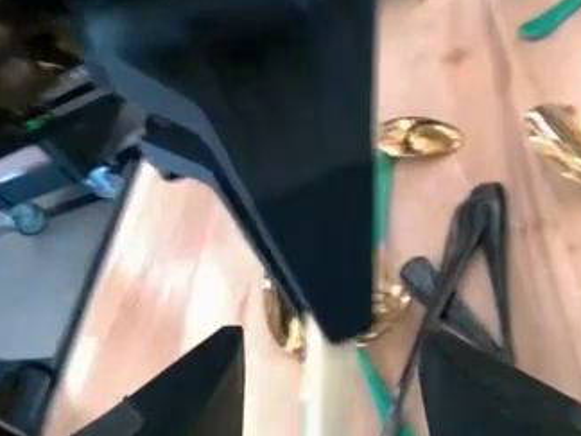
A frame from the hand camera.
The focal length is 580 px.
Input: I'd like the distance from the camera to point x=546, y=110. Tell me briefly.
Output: Estimated at 28.9 centimetres.
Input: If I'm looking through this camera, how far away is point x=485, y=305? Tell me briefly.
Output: Looks like 27.0 centimetres.
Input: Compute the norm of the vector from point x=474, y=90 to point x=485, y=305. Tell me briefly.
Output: Roughly 16.5 centimetres.
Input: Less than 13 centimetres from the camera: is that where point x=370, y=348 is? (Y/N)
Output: N.
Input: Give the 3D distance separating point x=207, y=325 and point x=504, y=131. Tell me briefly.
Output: About 20.8 centimetres, straight-line.
